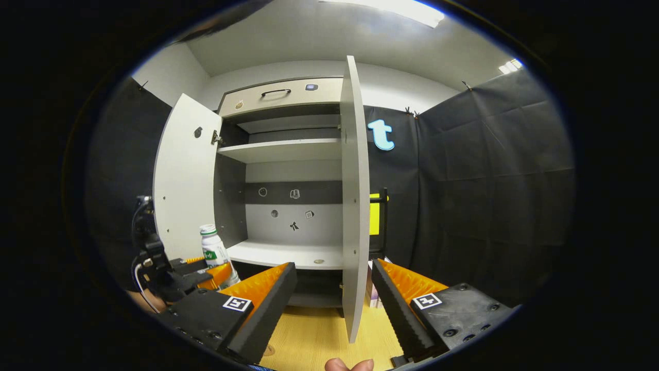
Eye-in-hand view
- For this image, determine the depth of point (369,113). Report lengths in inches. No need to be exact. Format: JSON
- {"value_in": 46}
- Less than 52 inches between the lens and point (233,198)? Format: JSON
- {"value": true}
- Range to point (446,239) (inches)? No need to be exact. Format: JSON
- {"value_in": 33}
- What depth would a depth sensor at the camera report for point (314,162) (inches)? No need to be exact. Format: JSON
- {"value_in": 32}
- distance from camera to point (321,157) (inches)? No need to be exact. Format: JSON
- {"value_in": 30}
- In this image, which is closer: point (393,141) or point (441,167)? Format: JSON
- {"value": "point (441,167)"}
